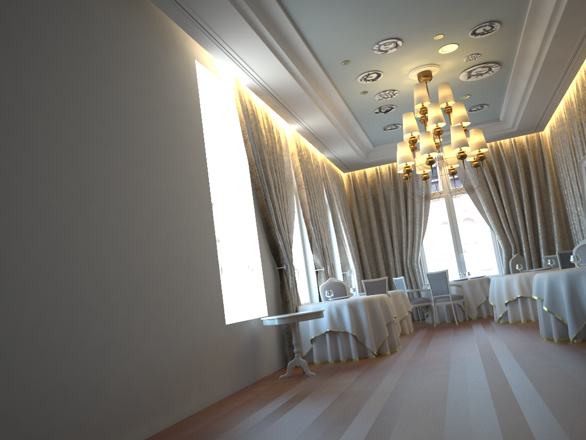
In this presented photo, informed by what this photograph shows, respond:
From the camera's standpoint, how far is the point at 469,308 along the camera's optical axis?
10.8m

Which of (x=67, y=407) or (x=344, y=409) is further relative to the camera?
(x=344, y=409)

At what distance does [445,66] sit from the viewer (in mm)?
8302

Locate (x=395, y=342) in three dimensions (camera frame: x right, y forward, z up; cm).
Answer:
(149, 740, -179)

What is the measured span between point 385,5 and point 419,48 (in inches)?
59.0

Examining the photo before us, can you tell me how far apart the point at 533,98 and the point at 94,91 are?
8.37m

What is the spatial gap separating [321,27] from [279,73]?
0.88m

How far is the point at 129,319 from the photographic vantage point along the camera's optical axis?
4203 mm

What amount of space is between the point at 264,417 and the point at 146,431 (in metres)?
0.97

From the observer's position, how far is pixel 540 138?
483 inches

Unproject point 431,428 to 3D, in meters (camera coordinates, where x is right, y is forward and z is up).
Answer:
(0.90, 3.29, -1.35)

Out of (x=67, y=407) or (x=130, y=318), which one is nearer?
(x=67, y=407)

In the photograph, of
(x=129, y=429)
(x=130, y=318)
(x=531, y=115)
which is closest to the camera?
(x=129, y=429)

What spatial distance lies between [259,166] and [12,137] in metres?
4.35

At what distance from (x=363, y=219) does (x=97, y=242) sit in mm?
10132

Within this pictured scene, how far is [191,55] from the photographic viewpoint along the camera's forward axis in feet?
20.7

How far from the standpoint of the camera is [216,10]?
539cm

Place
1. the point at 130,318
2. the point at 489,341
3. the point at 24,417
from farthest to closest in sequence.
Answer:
the point at 489,341
the point at 130,318
the point at 24,417

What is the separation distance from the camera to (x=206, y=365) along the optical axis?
5.28 metres

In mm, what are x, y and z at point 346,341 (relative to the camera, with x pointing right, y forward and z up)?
(755, 7161, -1716)

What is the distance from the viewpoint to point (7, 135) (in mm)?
3336

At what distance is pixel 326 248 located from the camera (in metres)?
10.2

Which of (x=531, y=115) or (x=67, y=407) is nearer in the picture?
(x=67, y=407)
